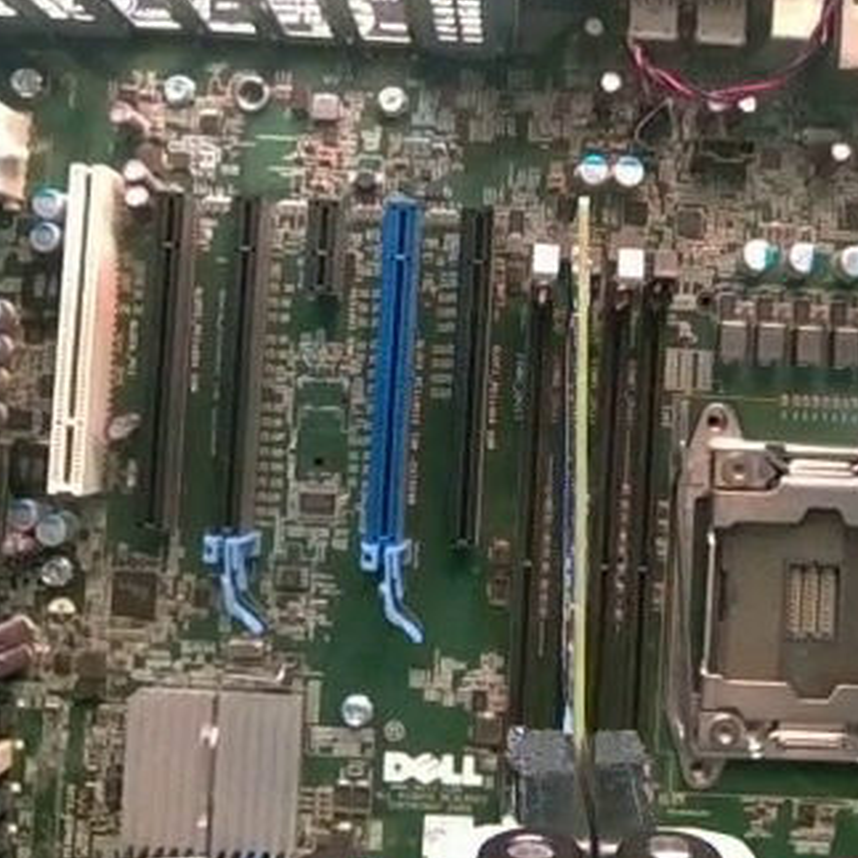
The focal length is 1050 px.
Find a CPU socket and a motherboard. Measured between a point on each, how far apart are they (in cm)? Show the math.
CPU socket: at (806, 652), depth ≈ 28.1 cm
Motherboard: at (439, 410), depth ≈ 28.3 cm
Gap across the image ≈ 11.8 cm
Depth gap = 28.3 - 28.1 = 0.2 cm
Distance = √(gap across the image² + depth gap²) = √(11.8² + 0.2²) = 11.8 cm
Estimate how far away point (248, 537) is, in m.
0.273
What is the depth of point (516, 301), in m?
0.285
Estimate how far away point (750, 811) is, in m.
0.281
